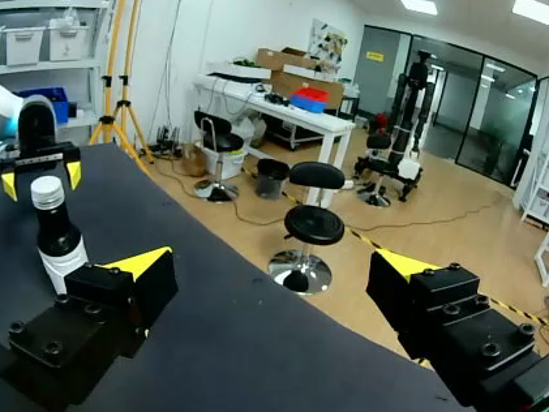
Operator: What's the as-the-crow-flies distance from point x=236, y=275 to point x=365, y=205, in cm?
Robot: 219.7 centimetres
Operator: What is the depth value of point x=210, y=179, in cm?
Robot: 234.8 centimetres
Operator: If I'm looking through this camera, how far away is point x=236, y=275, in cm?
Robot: 45.3 centimetres
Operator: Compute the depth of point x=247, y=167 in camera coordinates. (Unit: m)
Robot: 2.692 metres
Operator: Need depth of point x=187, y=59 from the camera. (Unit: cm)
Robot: 233.8 centimetres
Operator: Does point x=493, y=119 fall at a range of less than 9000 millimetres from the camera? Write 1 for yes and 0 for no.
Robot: 1
